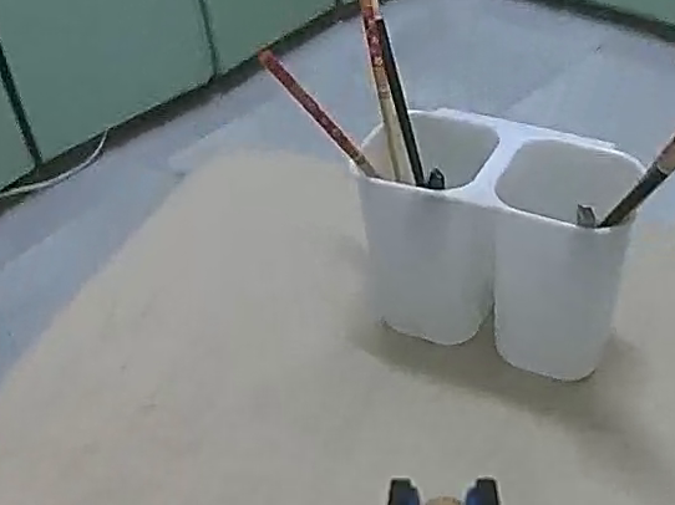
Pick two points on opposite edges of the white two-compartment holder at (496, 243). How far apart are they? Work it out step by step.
Real size ≈ 14.4 cm
Opposite edges: (362, 213), (622, 268)
Size in pixels = √((622 - 362)² + (268 - 213)²) = 266 px
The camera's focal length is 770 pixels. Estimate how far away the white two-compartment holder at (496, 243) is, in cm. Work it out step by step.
Depth = focal length · real size / size in pixels = 770 · 14.4 / 266 = 41.7 cm
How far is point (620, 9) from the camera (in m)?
1.938
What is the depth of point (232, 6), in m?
1.699
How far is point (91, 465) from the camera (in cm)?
42.1
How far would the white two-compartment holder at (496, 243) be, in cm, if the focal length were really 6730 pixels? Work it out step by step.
Depth = focal length · real size / size in pixels = 6730 · 14.4 / 266 = 364.3 cm
